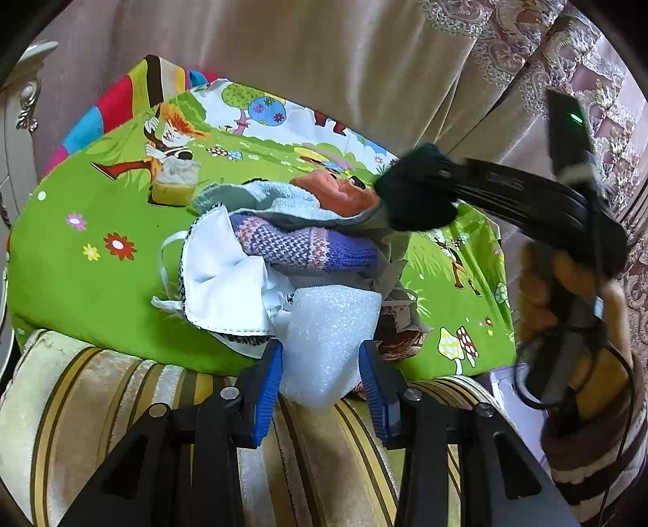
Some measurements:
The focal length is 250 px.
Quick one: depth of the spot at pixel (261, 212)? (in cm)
It's 19.1 cm away.
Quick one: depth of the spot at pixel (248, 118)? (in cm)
It's 49.3 cm away.
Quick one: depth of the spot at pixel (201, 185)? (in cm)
It's 27.5 cm away.
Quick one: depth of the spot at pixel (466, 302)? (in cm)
It's 42.2 cm away.
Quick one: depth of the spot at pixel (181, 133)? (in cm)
It's 33.2 cm away.
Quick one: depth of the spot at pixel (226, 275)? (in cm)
It's 13.5 cm away.
